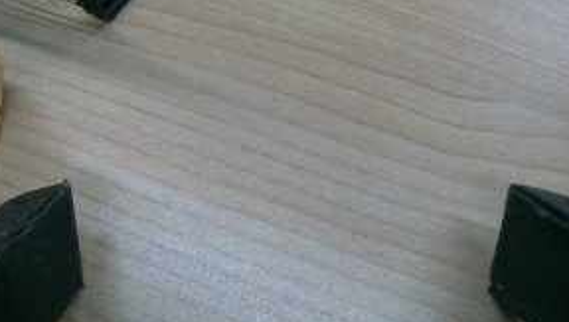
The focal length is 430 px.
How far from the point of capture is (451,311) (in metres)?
0.097

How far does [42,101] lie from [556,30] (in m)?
0.153

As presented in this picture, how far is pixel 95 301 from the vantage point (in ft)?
0.299

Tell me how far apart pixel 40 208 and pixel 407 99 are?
0.313ft

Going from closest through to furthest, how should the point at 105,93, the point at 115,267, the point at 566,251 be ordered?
the point at 566,251 < the point at 115,267 < the point at 105,93

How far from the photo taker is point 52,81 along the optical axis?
0.117 metres

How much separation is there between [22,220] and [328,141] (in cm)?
7.4

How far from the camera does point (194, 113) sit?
4.54 inches

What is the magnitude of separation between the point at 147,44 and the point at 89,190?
1.90 inches

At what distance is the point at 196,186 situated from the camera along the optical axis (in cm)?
10.5

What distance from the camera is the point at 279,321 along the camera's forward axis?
0.304 ft

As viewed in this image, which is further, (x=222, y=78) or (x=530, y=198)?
(x=222, y=78)

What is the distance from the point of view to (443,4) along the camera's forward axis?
0.141m

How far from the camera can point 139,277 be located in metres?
0.094

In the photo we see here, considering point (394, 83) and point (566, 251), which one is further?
point (394, 83)

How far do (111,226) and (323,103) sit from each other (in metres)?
0.064

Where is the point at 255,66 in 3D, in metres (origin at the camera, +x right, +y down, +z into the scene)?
(-0.009, -0.027, 0.124)

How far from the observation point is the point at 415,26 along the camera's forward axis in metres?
0.136

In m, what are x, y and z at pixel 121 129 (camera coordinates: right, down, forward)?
(-0.044, -0.008, 0.111)

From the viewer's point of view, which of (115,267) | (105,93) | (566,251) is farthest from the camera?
(105,93)

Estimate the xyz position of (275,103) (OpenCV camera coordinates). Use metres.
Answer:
(-0.003, -0.016, 0.119)

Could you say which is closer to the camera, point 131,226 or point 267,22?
point 131,226
